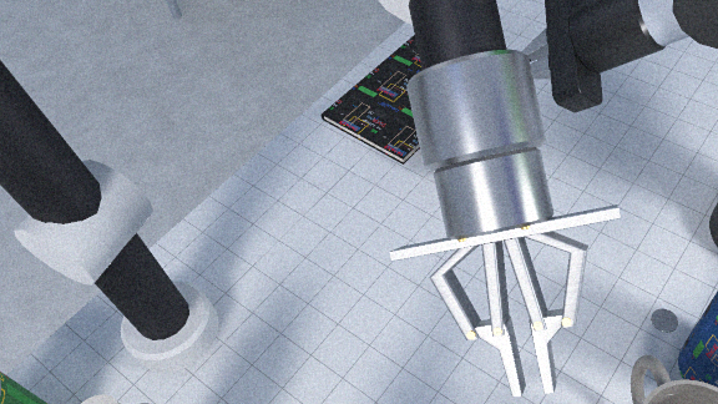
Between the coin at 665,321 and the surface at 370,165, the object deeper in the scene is the surface at 370,165.
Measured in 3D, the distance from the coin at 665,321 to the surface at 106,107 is 161.9 cm.
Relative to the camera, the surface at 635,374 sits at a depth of 46.9 cm.
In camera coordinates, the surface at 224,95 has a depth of 175.8 cm.
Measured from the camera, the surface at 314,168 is 71.9 cm away.
